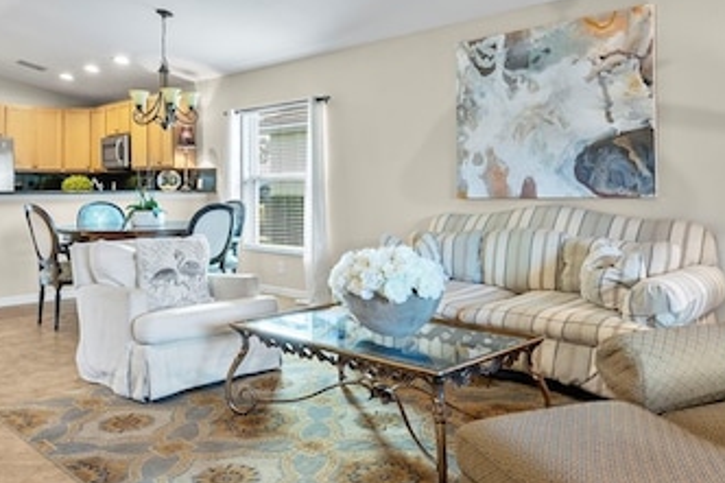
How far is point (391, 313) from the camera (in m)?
2.58
